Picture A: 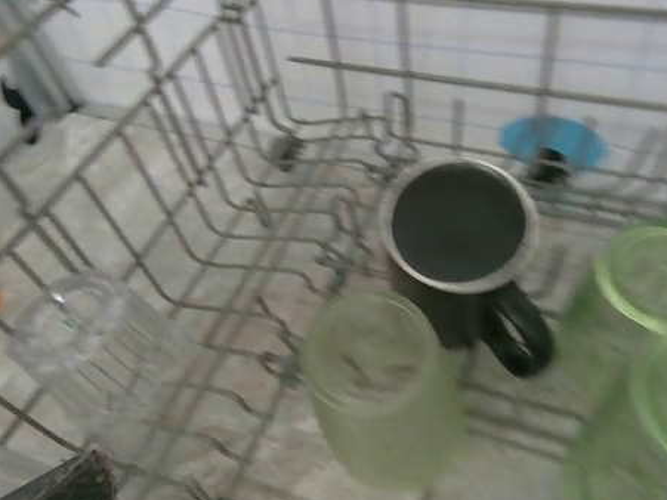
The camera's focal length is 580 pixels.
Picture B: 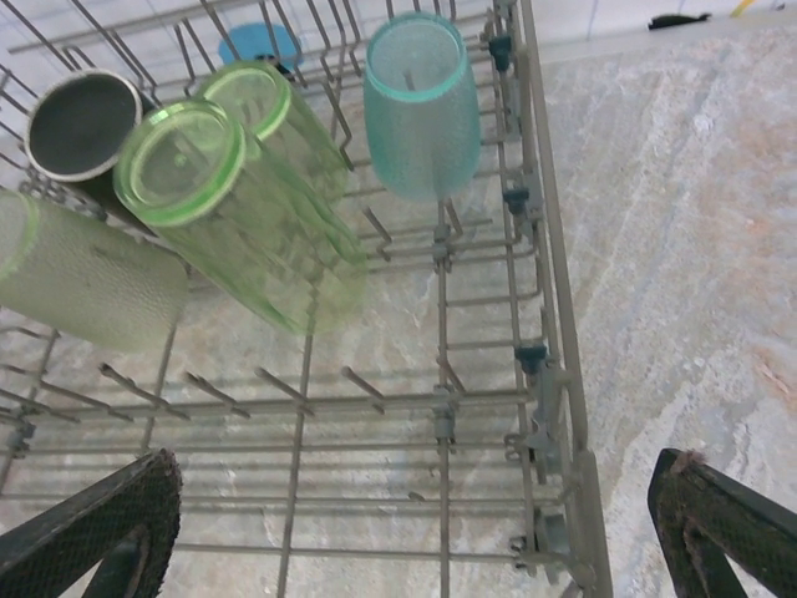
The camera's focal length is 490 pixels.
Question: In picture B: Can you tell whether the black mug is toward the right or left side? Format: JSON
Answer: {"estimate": "left"}

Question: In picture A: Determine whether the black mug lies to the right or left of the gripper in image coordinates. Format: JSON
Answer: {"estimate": "right"}

